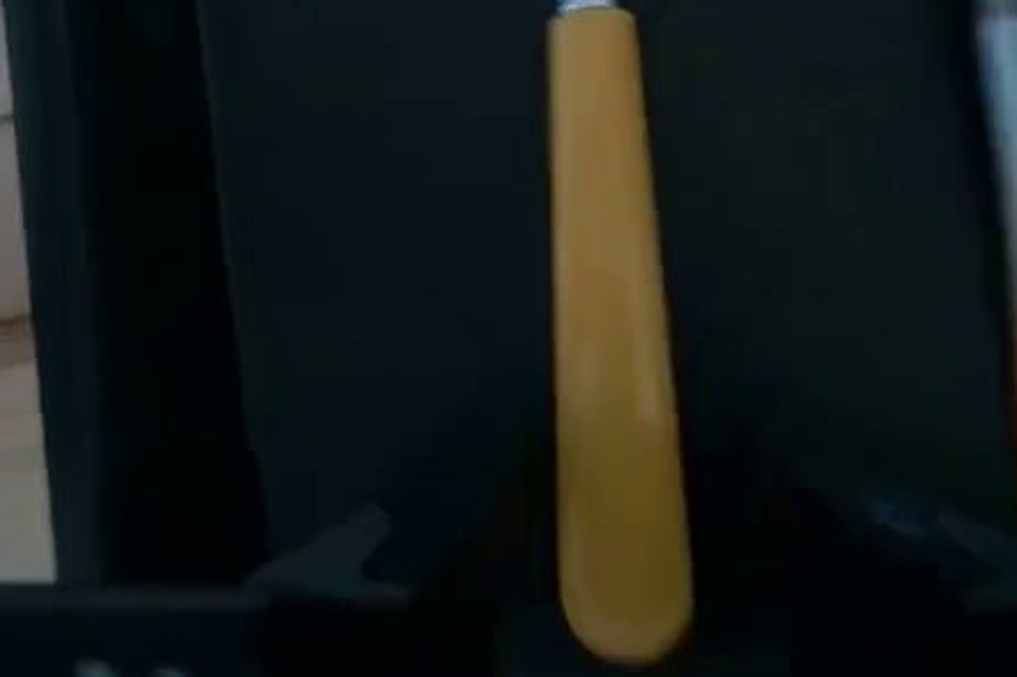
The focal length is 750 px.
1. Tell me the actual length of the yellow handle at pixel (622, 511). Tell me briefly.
0.094 meters or so.
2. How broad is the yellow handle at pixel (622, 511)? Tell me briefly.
I'd put it at 0.016 meters.
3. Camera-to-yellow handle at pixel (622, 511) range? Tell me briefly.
Maybe 0.099 meters.
